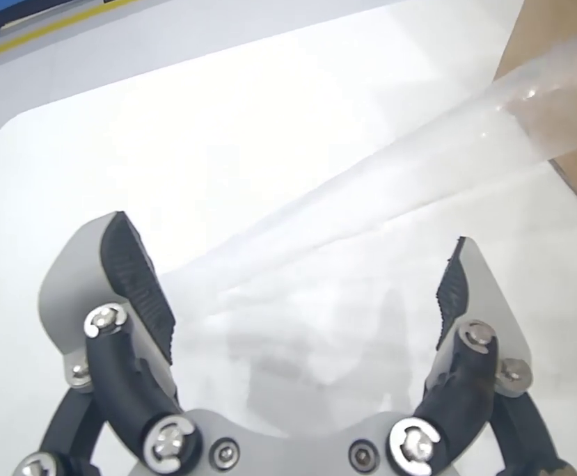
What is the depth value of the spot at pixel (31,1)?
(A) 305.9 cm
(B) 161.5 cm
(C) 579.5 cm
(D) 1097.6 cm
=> (B) 161.5 cm
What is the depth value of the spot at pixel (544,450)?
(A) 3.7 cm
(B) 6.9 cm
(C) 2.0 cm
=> (B) 6.9 cm
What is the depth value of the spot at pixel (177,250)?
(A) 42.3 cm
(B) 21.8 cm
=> (B) 21.8 cm
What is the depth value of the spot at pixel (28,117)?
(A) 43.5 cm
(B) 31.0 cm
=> (B) 31.0 cm
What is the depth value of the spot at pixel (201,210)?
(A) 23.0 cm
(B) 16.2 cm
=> (A) 23.0 cm
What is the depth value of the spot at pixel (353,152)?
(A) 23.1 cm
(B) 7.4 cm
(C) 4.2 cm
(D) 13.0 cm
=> (A) 23.1 cm
